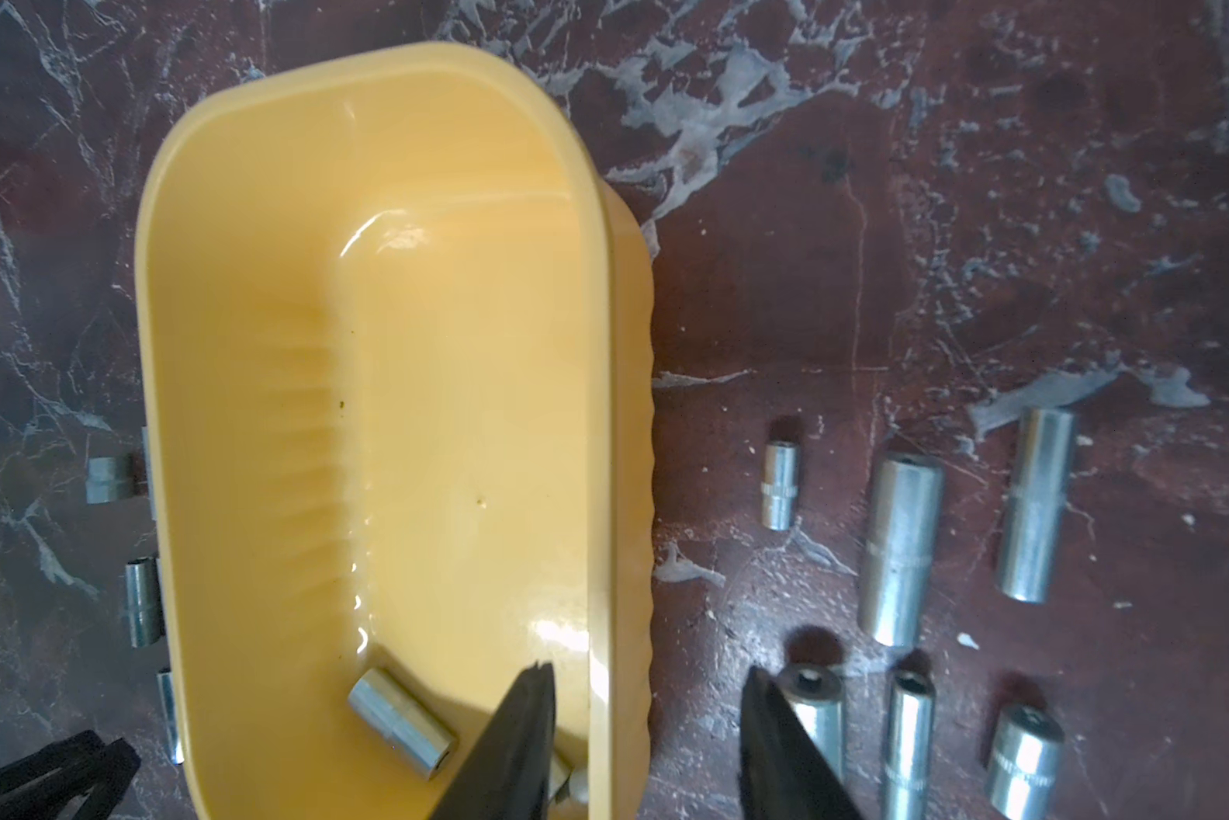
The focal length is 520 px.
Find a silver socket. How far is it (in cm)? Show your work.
Position in the image: (908, 476)
Edges: (885, 643), (911, 455)
Size in pixels = √((911 − 885)² + (643 − 455)²) = 190 px
True size ≈ 5.0 cm
Distance = focal length × true size / size in pixels = 520 × 5.0 / 190 = 13.7 cm
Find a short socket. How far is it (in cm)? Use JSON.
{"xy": [1027, 735], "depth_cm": 13.8}
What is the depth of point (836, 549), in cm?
16.3
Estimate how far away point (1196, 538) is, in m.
0.131
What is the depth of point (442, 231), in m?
0.198
